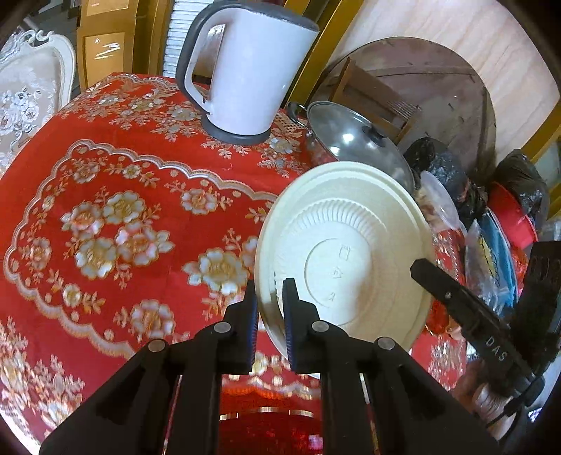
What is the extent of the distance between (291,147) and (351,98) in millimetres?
577

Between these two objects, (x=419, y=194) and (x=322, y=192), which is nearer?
(x=322, y=192)

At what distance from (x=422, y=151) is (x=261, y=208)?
73.4cm

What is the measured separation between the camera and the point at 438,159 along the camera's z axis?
601 mm

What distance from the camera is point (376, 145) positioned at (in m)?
0.438

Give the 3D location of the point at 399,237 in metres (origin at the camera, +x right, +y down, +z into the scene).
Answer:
(0.107, 0.006, 0.158)

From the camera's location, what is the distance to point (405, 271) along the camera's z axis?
15.1 cm

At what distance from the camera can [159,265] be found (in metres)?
0.230

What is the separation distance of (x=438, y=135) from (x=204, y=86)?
1156mm

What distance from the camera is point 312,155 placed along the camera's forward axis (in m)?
0.376

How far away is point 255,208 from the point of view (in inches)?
12.40

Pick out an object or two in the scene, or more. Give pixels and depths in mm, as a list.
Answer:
- red floral tablecloth (105, 217): 226 mm

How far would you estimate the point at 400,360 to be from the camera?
0.052 metres

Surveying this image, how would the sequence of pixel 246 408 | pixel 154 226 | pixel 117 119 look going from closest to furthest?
pixel 246 408, pixel 154 226, pixel 117 119

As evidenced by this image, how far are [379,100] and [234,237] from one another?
2.852 ft

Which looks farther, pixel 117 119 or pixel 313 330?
pixel 117 119

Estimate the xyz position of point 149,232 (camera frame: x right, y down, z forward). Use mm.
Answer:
(-152, 3, 243)

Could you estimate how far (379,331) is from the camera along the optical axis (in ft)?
0.453
